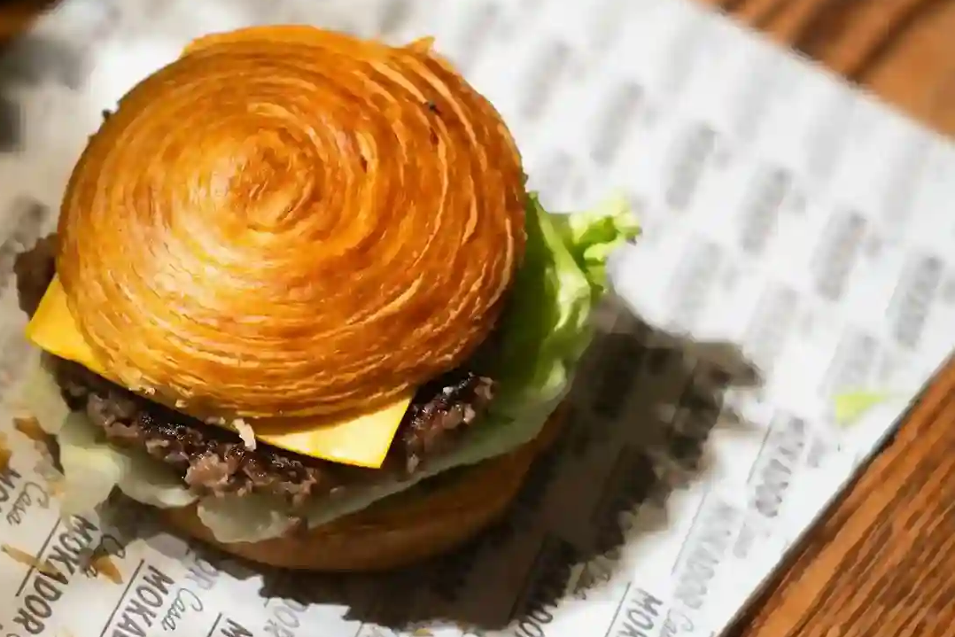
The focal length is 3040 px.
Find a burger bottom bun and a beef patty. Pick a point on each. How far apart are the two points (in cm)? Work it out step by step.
Burger bottom bun: pixel (392, 519), depth ≈ 60.6 cm
Beef patty: pixel (229, 448), depth ≈ 59.9 cm
Offset in the image plane ≈ 3.6 cm
Depth offset = 60.6 - 59.9 = 0.7 cm
Total distance = √(offset in the image plane² + depth offset²) = √(3.6² + 0.7²) = 3.7 cm
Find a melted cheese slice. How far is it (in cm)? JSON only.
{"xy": [313, 439], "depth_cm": 59.3}
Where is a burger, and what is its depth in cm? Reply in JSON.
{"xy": [308, 304], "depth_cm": 59.2}
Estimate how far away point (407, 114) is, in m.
0.615
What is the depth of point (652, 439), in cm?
64.6
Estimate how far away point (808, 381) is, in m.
0.655
